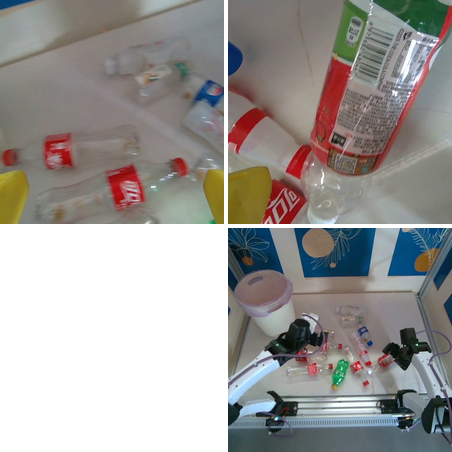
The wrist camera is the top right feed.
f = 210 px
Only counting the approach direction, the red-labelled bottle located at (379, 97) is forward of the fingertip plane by 0.036 m.
